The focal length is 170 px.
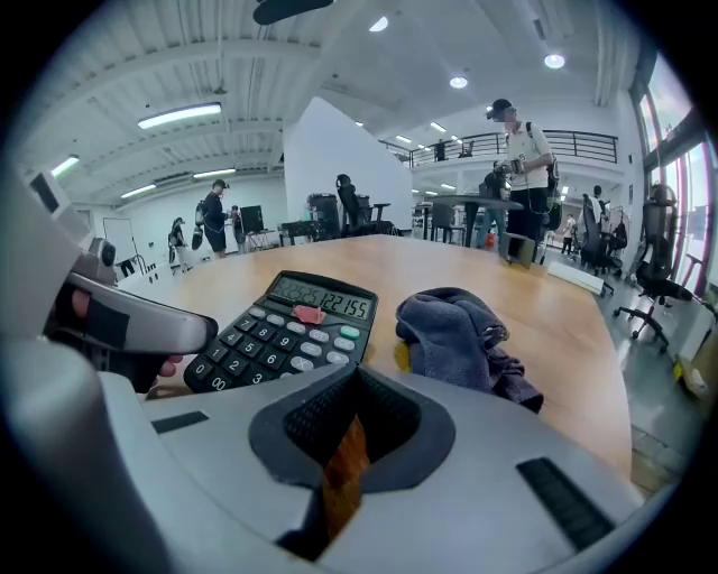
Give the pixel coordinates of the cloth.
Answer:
(456,331)

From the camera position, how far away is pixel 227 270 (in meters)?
0.440

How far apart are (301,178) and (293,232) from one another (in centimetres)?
184.5

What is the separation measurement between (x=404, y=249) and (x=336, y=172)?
335.8 cm

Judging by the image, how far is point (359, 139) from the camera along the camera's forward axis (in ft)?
10.833

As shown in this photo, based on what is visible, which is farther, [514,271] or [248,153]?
[248,153]

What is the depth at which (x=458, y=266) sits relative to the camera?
410 mm

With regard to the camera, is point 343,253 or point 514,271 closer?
point 514,271

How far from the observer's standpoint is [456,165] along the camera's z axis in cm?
448.3

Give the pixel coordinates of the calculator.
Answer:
(281,326)

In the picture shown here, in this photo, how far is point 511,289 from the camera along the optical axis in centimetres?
26.5

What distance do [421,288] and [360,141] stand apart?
14.931ft

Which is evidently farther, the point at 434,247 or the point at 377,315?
the point at 434,247

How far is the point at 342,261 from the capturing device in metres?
0.471

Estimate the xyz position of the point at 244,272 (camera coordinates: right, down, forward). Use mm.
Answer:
(-313, -29, 409)

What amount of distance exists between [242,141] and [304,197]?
2260 mm

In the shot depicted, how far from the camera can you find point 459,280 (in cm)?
31.9

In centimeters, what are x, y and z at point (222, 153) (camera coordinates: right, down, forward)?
(-334.4, -320.3, 283.6)

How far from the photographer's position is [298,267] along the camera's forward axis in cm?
43.4
